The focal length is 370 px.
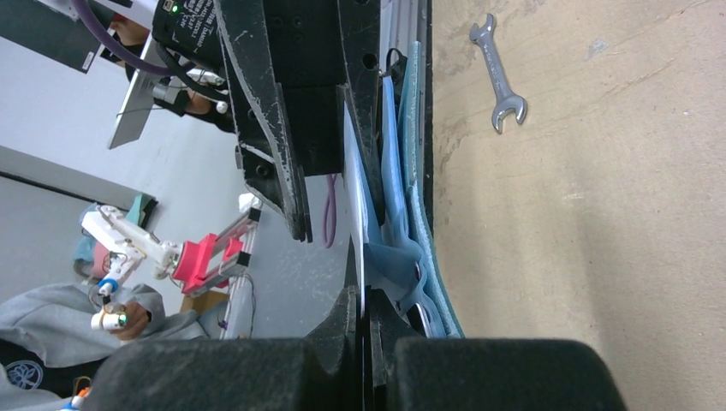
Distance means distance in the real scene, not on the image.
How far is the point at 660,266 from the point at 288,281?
19.97 inches

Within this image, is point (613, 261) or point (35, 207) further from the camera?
point (35, 207)

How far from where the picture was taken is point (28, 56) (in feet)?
8.308

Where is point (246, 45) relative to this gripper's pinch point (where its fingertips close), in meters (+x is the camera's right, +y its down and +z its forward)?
(-0.052, -0.109, 0.017)

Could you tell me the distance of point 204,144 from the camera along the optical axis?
3.020 meters

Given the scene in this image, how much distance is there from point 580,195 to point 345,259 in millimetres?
297

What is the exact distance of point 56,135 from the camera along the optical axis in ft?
8.401

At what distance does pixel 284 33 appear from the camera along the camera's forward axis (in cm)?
17.9

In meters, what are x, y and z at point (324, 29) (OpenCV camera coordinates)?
(-0.022, -0.088, 0.182)

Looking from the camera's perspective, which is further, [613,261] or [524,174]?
[524,174]

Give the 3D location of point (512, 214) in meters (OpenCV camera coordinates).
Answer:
(0.117, 0.004, 0.305)

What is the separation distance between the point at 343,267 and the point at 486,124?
247mm

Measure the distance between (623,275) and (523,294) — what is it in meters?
0.068

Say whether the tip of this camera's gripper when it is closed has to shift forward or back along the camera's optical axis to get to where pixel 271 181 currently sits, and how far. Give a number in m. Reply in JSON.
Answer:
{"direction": "forward", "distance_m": 0.046}

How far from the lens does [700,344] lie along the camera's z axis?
0.603 feet

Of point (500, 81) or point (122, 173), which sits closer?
point (500, 81)

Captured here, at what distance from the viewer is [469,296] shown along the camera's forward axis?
31.2cm

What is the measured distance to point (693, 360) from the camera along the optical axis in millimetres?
184

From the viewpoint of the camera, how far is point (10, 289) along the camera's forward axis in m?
2.350

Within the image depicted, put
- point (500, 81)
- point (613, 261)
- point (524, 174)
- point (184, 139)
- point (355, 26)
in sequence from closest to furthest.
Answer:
point (355, 26), point (613, 261), point (524, 174), point (500, 81), point (184, 139)

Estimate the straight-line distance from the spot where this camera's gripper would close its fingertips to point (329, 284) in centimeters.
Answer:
36.1

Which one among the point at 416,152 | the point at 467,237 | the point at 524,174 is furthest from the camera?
the point at 467,237

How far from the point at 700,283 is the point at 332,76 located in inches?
8.66

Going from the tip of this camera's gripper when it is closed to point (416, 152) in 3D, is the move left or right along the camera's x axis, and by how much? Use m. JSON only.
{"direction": "right", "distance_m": 0.021}

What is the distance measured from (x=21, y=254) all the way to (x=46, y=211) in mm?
307

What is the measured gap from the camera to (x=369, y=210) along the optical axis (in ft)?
0.449

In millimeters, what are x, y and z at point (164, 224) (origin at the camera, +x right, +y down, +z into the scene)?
(-1505, 110, 2717)
